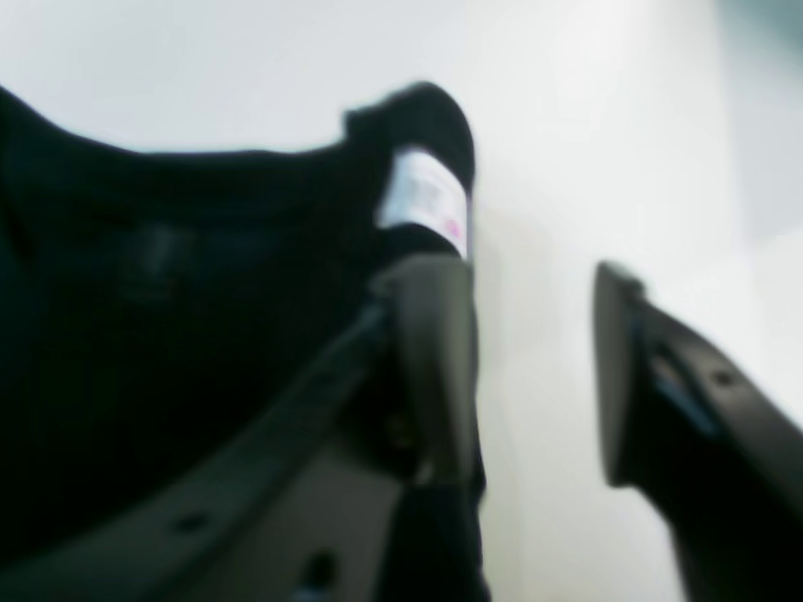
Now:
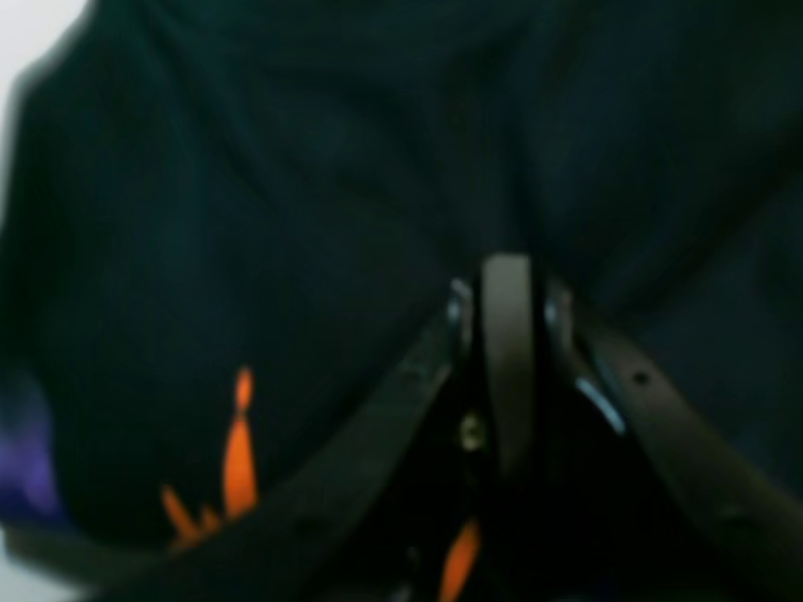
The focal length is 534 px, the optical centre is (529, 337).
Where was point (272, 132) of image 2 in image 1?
[68, 393]
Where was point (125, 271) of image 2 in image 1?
out of view
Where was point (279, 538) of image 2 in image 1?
on the gripper
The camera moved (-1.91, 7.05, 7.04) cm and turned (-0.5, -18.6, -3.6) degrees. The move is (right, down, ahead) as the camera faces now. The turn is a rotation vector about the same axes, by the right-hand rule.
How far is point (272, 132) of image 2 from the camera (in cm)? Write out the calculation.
Same point in image 1: (68, 393)
Lens distortion: small
Without the rotation = (68, 393) rotated by (0.5, 18.6, 3.6) degrees = (309, 360)
Shift in y = 360 - 132 = 228 px
Pixels from centre = 360 - 337 = 23 px
Depth = (focal length * move down - pixels from centre * move ahead) / shift = (534 * 7.05 - 23 * 7.04) / 228 = (3764.7 - 161.92) / 228 = 3602.78 / 228 = 15.8 cm
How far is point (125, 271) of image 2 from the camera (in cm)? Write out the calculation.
Same point in image 1: out of view, so can't triangulate
Estimated depth ≈ 14.9 cm
